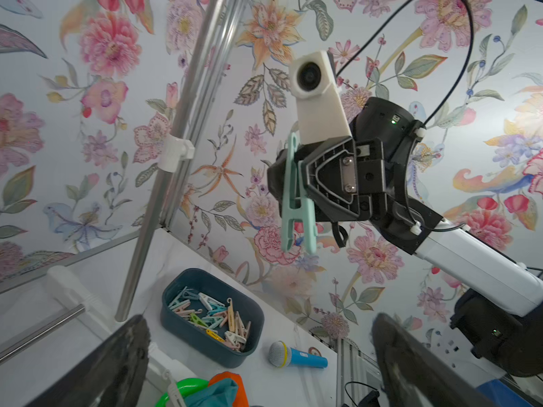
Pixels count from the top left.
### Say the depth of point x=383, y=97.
0.621 m

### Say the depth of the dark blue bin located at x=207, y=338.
0.478 m

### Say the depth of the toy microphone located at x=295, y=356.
0.576 m

